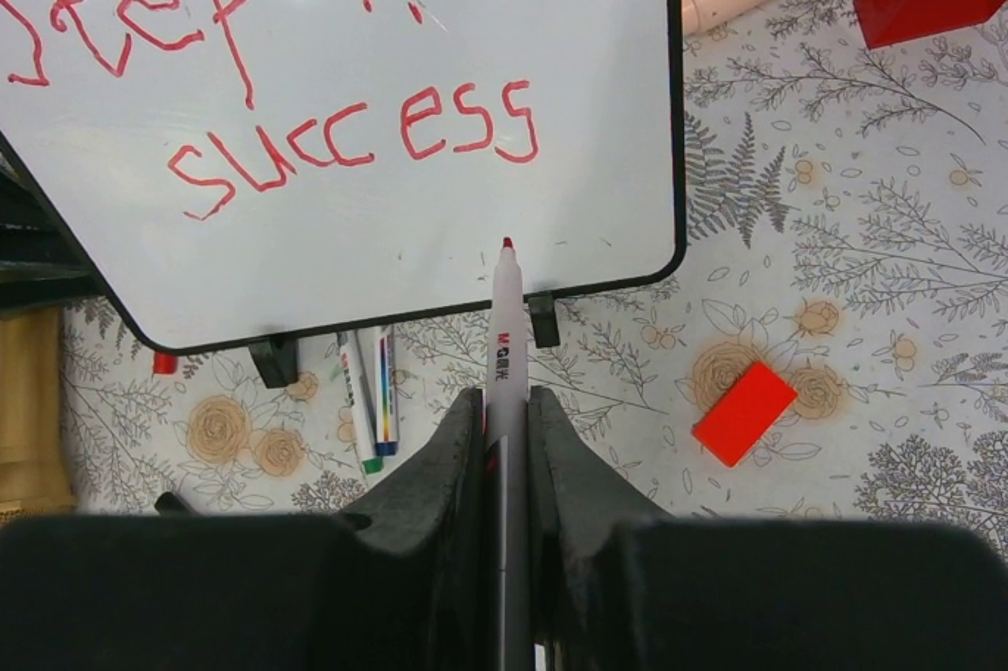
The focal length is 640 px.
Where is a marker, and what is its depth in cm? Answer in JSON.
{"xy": [350, 355], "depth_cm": 35.4}
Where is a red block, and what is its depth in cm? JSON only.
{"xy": [758, 398], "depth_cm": 31.8}
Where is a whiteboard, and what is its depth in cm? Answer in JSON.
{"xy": [290, 130], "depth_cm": 27.5}
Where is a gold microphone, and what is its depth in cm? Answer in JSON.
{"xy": [21, 486], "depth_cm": 34.0}
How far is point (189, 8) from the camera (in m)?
0.243
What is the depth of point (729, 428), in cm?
31.8
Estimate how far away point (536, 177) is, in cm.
29.2
